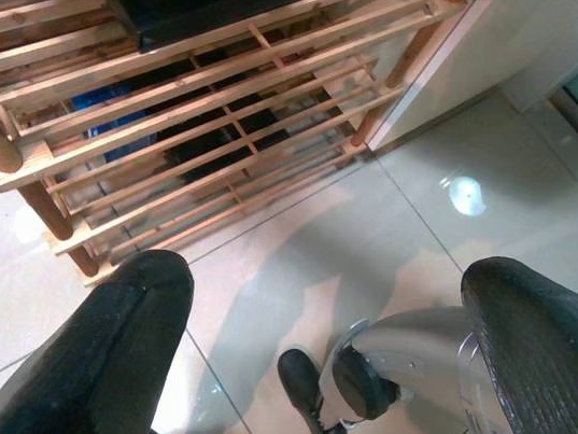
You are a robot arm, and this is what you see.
Q: Is the spot at pixel (555, 133) farther from the camera than the spot at pixel (225, 167)? Answer yes or no.
A: Yes.
Q: I need to know if the spot at pixel (406, 364) is closer than 0.2 meters to the camera. Answer yes or no.
A: No.
Q: Is distance camera to the spot at pixel (183, 292) smaller than 0.2 meters? Answer yes or no.
A: Yes.
Q: Estimate how far from the lens the spot at pixel (405, 100) is.
A: Close to 0.771 meters.
Q: What distance is the spot at pixel (71, 351) from the camera at?
A: That's 0.062 meters.
Q: distance from camera to the spot at pixel (566, 357)?
A: I'd estimate 0.066 meters.
